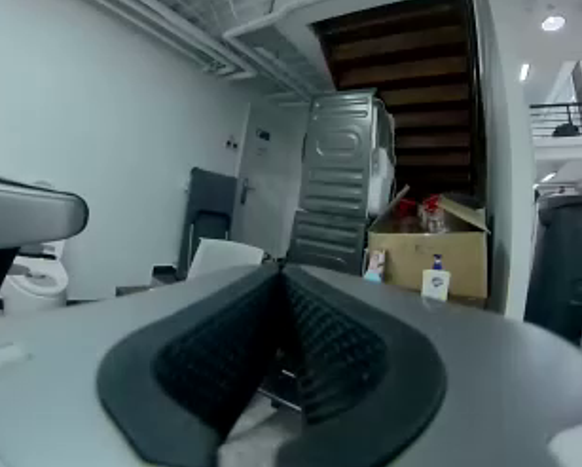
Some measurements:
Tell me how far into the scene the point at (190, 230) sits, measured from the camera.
roughly 275.1 cm
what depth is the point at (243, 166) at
roughly 342.3 cm
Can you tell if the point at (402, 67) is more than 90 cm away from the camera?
yep
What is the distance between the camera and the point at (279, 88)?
roughly 342.9 cm
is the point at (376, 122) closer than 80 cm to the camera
nope
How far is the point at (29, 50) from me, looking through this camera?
roughly 133.5 cm
